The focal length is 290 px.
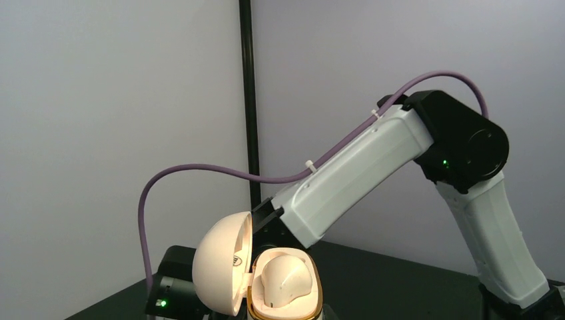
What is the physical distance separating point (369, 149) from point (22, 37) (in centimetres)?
63.5

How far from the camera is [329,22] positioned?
819 millimetres

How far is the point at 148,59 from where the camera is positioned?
27.96 inches

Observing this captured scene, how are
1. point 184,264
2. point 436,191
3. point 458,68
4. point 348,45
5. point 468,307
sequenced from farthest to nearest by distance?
point 348,45
point 436,191
point 458,68
point 468,307
point 184,264

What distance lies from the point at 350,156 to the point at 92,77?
598mm

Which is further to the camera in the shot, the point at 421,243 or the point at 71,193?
the point at 421,243

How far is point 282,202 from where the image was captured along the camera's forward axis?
0.304m

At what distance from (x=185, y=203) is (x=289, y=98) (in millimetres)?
451

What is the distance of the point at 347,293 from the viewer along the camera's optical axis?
632 millimetres

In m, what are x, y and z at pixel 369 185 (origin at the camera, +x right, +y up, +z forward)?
(0.088, -0.023, 0.300)

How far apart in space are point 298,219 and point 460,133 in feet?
0.600

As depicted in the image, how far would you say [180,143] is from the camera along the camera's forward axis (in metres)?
0.805

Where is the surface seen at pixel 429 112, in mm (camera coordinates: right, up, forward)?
(140, 48, 279)

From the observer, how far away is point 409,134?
0.969 ft

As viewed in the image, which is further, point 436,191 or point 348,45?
point 348,45

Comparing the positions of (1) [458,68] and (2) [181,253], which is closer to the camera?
(2) [181,253]

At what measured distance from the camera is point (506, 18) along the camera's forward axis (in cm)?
60.1

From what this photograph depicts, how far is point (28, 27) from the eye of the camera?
0.521 m

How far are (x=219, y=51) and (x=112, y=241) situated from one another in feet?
1.994

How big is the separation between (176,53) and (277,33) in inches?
12.81

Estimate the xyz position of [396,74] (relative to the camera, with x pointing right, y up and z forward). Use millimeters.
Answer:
(285, 226, 741)

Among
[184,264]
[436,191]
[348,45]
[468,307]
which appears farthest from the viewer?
[348,45]

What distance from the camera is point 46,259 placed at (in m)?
0.568
